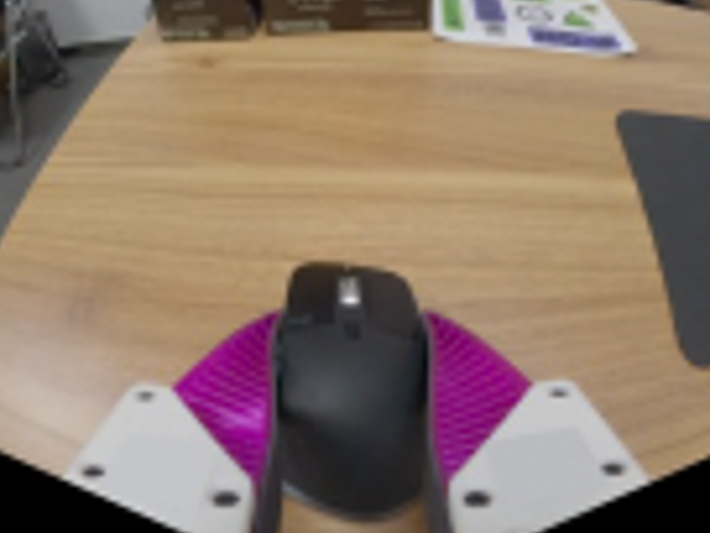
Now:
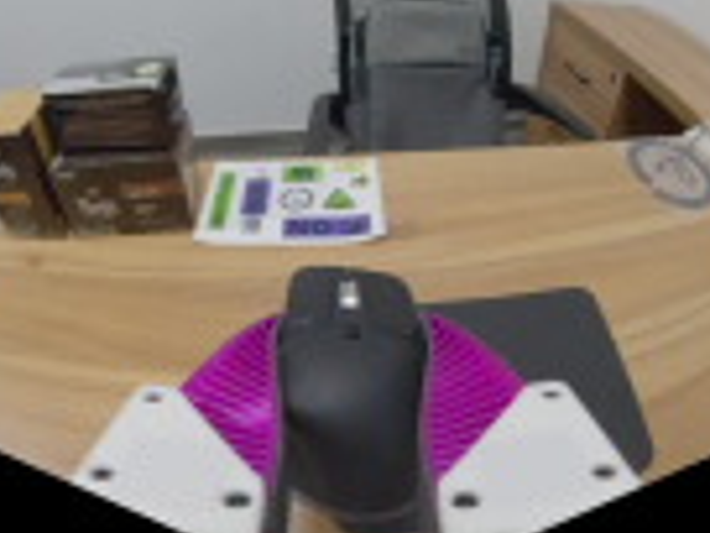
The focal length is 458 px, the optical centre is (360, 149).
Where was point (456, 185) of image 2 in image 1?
[675, 28]
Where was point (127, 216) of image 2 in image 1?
[351, 3]
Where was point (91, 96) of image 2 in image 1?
out of view
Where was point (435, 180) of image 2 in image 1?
[656, 21]
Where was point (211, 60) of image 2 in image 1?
out of view
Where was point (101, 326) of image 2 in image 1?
[325, 120]
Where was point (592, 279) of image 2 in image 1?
out of view
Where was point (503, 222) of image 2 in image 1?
out of view
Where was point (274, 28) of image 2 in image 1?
out of view
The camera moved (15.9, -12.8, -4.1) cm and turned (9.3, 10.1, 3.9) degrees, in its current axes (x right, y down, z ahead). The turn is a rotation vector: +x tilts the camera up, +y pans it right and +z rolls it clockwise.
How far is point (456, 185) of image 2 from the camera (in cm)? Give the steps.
In image 1: (675, 28)
Lens distortion: too large to triangulate
Depth ~ 53.5 cm
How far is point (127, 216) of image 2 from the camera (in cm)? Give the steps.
In image 1: (351, 3)
Lens distortion: too large to triangulate
Depth ~ 43.0 cm
